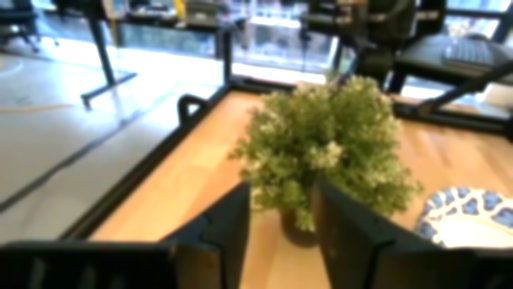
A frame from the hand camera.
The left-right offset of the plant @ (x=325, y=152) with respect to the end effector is 4.5 centimeters right.
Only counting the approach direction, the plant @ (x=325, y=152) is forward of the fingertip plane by 10.6 centimeters.
